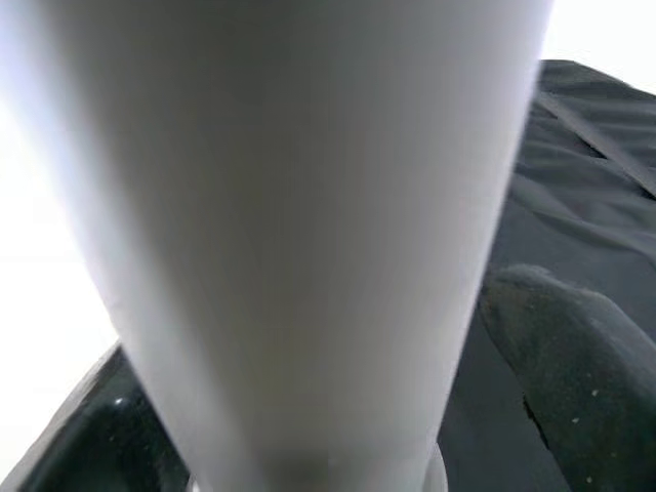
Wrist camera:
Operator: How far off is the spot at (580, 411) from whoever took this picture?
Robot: roughly 64 mm
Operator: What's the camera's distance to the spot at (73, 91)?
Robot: roughly 44 mm
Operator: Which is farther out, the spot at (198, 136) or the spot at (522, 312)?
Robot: the spot at (522, 312)
